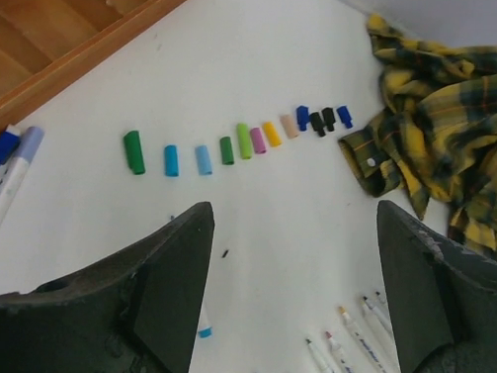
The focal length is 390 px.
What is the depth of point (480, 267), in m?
0.083
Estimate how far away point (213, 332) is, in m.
0.341
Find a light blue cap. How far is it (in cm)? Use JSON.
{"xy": [33, 137], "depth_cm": 30.9}
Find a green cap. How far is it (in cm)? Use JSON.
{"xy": [131, 139], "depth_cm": 35.8}
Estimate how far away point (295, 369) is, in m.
0.372
